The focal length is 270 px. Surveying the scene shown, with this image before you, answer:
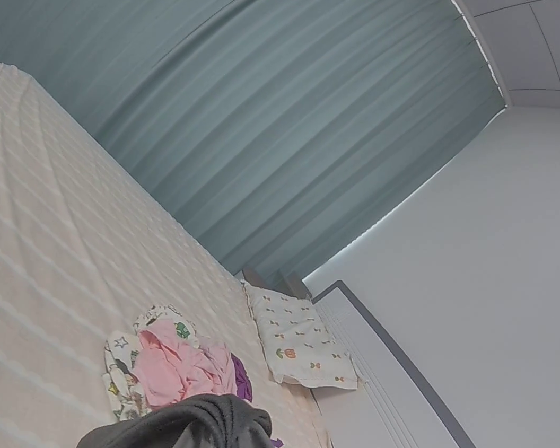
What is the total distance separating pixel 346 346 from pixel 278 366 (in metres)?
0.449

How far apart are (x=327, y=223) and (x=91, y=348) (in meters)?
1.700

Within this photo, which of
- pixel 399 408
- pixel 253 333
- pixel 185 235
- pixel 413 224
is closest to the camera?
pixel 399 408

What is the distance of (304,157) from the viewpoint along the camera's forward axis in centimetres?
174.1

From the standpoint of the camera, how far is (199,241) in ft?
5.635

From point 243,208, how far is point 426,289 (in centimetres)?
112.2

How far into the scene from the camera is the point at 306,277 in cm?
194.6

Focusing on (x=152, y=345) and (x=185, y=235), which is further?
(x=185, y=235)

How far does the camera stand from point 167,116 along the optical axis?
1.481 metres

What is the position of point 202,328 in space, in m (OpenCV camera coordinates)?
(-0.221, 0.303, 0.740)

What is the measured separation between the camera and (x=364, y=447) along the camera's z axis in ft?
2.526

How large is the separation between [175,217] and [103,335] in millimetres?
1313

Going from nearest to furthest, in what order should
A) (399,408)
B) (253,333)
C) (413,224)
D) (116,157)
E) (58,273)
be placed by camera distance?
(58,273), (399,408), (253,333), (116,157), (413,224)

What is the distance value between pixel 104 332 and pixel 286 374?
0.698 m

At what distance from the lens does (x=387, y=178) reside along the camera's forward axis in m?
1.912

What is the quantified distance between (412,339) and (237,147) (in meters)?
1.349

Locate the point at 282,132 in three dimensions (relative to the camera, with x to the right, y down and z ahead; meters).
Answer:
(0.027, -0.547, 1.670)

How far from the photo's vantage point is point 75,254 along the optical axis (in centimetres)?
47.5

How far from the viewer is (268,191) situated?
174.6 cm

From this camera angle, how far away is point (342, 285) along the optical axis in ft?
5.287

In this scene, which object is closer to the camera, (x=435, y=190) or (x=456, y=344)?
(x=456, y=344)

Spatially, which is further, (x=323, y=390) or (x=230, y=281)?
(x=230, y=281)

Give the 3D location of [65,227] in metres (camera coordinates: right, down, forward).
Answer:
(-0.478, -0.012, 0.508)
